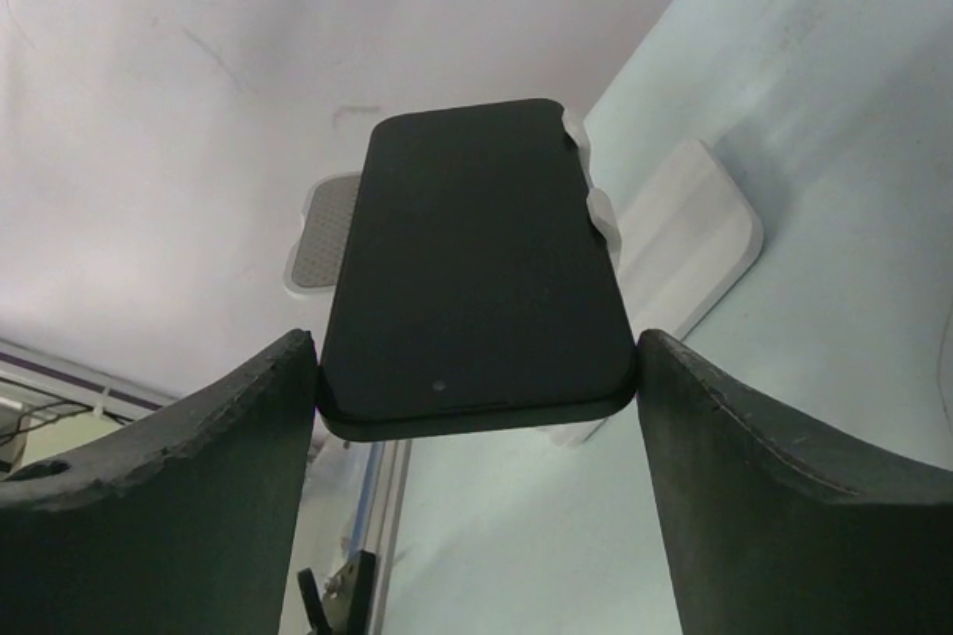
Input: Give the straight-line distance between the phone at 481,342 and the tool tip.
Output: ~0.2 cm
